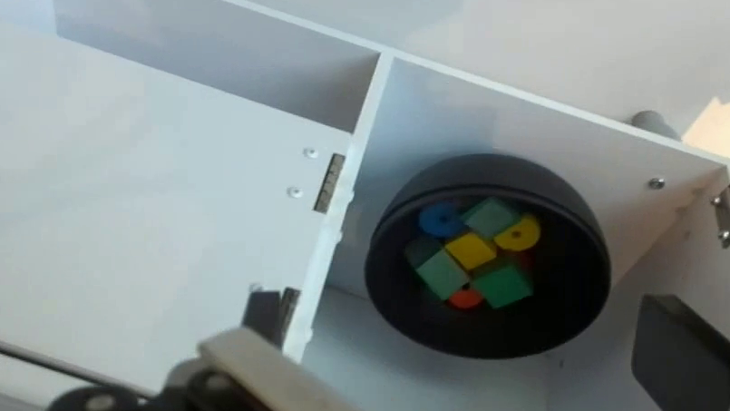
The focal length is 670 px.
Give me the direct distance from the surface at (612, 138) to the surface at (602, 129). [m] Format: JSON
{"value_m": 0.010}
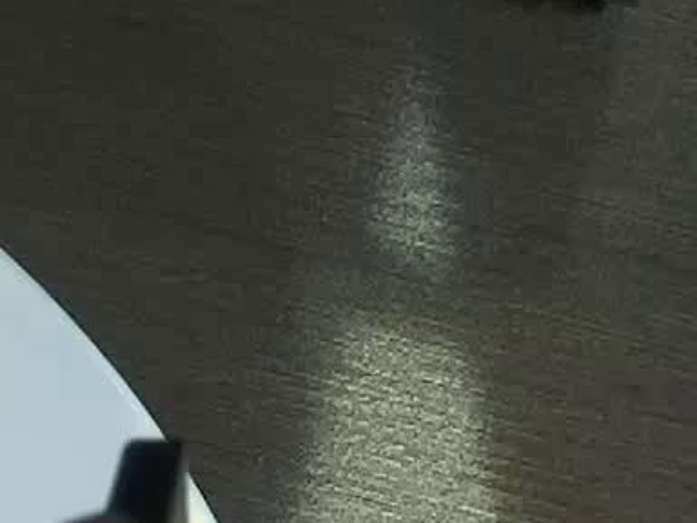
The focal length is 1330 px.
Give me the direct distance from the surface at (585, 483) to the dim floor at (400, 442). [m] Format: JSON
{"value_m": 0.196}
